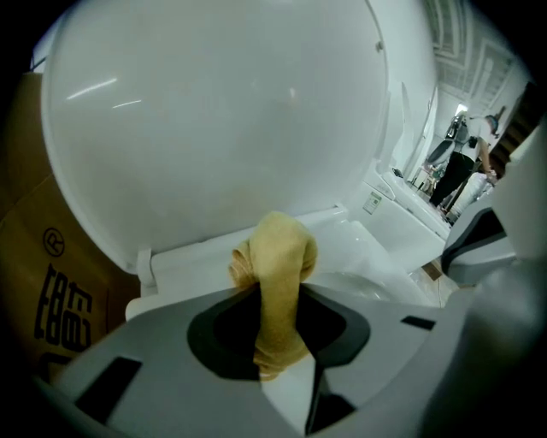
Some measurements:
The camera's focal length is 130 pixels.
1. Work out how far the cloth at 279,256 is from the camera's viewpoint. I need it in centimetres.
9.3
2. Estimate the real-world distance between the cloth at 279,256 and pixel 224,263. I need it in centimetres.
5.4
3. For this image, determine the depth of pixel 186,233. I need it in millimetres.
102
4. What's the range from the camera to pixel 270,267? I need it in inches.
3.5
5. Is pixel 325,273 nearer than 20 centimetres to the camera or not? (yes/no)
yes
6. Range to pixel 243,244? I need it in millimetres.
112
